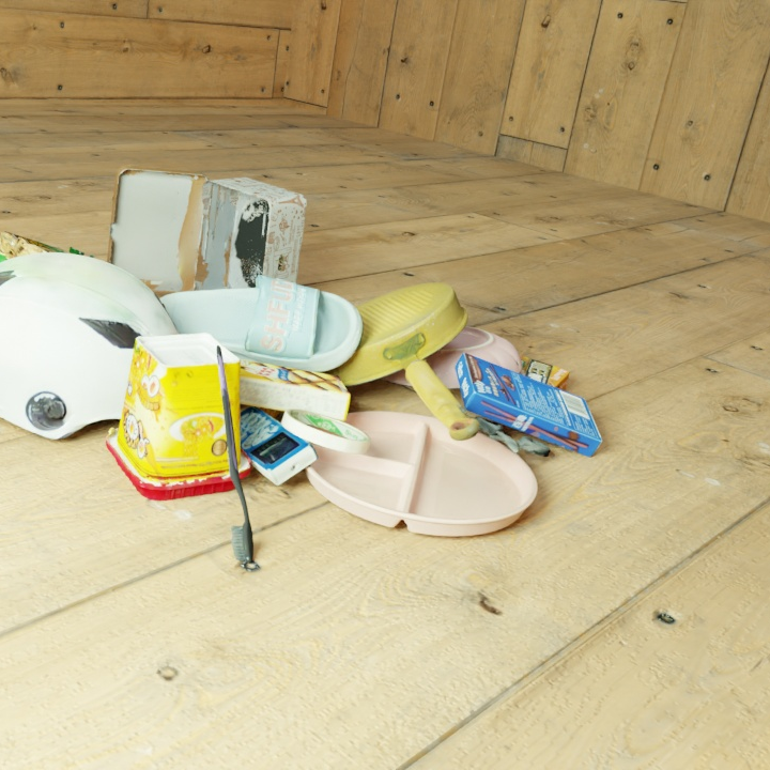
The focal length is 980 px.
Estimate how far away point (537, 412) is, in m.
1.06
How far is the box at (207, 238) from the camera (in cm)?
135.2
